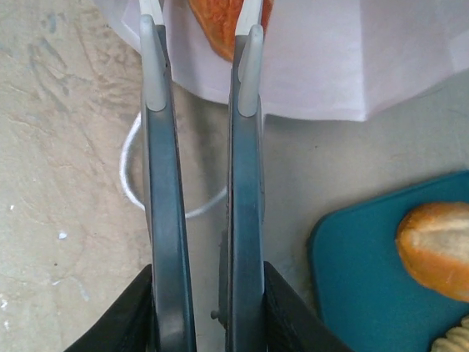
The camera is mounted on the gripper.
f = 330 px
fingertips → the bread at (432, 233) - 29.5 cm
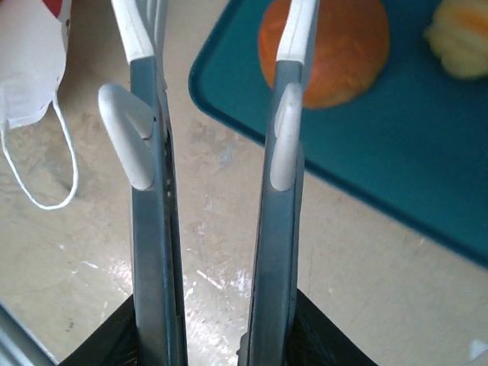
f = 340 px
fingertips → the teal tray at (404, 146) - 21.6 cm
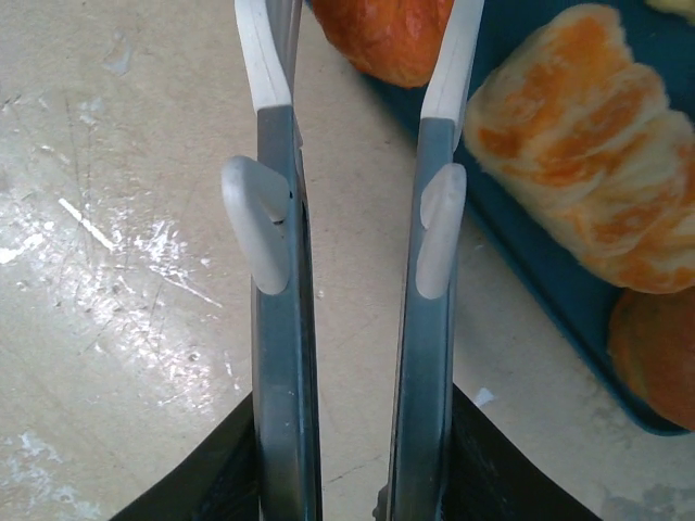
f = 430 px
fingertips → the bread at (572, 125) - 11.1 cm
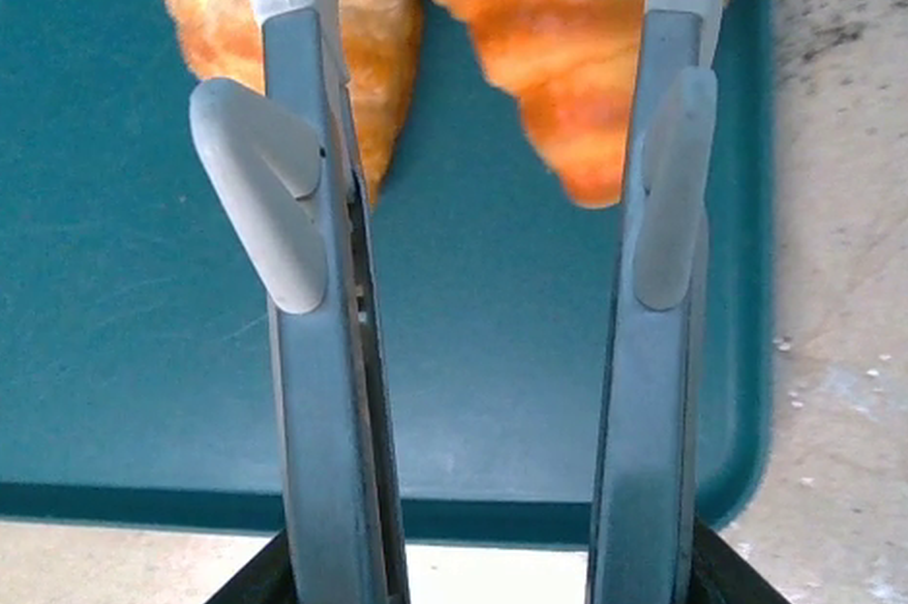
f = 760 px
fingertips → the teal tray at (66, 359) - 22.1 cm
